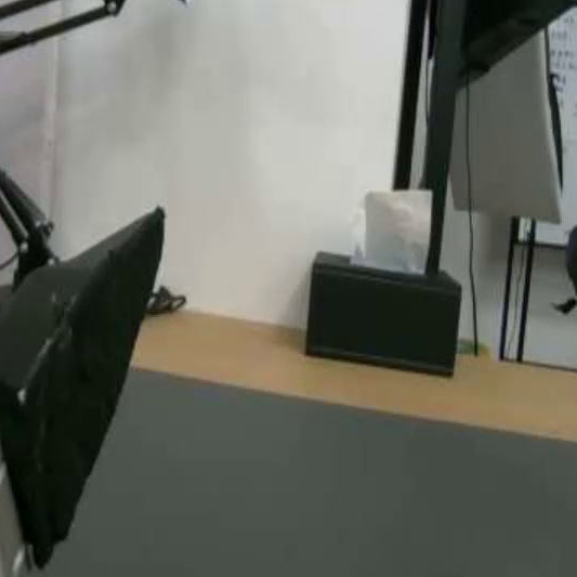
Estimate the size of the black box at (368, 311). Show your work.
True span ≈ 19.6 cm
Edges: (310, 302), (457, 325)
Span in the image = √((457 - 310)² + (325 - 302)²) = 149 px
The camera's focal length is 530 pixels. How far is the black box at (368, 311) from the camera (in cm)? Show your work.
Distance from the camera = focal length × true span / span in the image = 530 × 19.6 / 149 = 69.7 cm
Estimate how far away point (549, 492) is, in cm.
45.0
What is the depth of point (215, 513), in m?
0.36
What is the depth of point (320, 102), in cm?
81.1
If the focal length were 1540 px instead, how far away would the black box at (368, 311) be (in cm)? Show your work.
Distance from the camera = focal length × true span / span in the image = 1540 × 19.6 / 149 = 202.6 cm
